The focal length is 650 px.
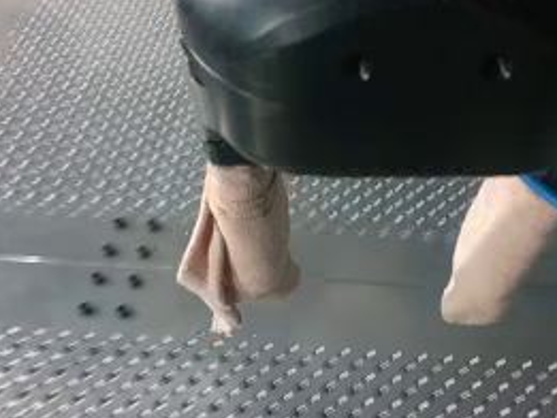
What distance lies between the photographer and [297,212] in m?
0.595

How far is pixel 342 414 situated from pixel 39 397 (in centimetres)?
22.0

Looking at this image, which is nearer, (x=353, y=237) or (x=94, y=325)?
(x=94, y=325)

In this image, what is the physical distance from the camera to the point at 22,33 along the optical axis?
80.2 centimetres

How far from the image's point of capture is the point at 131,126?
684 millimetres

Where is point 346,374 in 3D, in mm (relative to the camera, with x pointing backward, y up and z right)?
(-482, -125, 51)

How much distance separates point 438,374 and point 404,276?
0.308ft

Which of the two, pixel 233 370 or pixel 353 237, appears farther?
pixel 353 237

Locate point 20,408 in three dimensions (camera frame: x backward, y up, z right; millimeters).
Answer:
(-480, -143, -184)

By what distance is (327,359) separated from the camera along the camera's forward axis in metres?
0.492

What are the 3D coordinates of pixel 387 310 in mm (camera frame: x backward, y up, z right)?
(-518, -82, 88)

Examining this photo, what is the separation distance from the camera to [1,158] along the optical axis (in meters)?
0.659

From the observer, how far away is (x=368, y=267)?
548 mm

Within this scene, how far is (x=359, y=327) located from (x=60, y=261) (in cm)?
26.0

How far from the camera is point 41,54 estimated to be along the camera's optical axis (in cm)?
77.3

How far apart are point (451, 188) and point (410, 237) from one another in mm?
74

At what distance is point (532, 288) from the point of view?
52.4 cm

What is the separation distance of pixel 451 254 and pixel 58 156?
1.274 feet

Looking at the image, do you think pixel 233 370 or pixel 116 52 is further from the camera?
pixel 116 52

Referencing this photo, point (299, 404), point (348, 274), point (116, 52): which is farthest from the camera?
point (116, 52)

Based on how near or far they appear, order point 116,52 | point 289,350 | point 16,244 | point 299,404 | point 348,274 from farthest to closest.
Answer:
point 116,52 → point 16,244 → point 348,274 → point 289,350 → point 299,404

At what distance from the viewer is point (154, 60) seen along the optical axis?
0.757 meters

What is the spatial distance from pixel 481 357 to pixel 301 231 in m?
0.190
